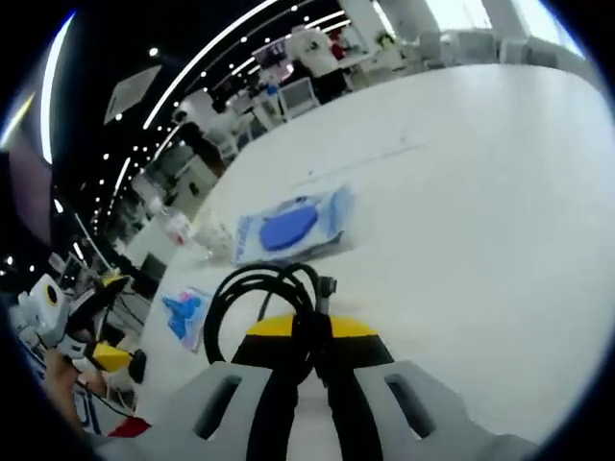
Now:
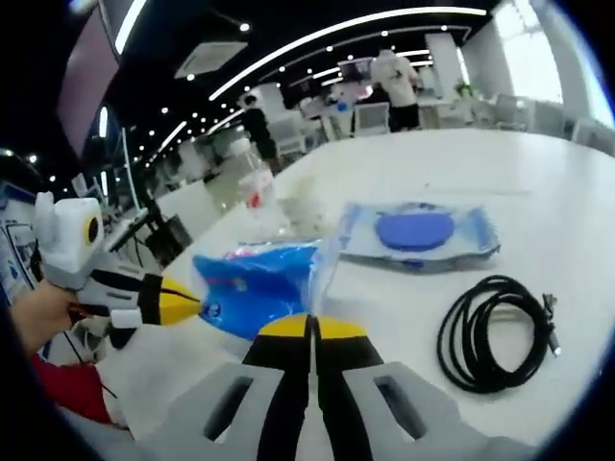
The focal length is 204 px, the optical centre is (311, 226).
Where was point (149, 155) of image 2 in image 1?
[107, 202]
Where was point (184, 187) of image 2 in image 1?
[147, 225]
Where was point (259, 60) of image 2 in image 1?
[179, 75]
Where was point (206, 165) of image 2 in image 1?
[162, 191]
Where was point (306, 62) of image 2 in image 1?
[225, 60]
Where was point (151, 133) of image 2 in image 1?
[101, 182]
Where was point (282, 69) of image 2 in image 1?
[203, 74]
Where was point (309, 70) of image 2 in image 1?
[231, 65]
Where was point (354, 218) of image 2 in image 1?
[246, 230]
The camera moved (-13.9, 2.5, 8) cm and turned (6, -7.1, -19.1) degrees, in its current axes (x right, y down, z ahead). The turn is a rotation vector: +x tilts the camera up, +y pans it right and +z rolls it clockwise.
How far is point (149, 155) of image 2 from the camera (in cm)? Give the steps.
Same point in image 1: (107, 202)
Lens distortion: too large to triangulate
Depth by eye ≈ 381.7 cm
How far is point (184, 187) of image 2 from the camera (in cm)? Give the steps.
Same point in image 1: (147, 225)
Lens distortion: too large to triangulate
Depth by eye ≈ 163.4 cm
